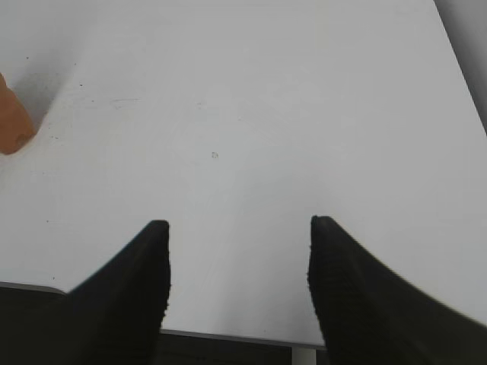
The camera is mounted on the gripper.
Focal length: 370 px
Relative to the gripper, is the orange bottle on the left? Yes
If the hand keeps moving straight where it points, how far until the fingertips are level with the orange bottle? No need to be exact. 27 cm
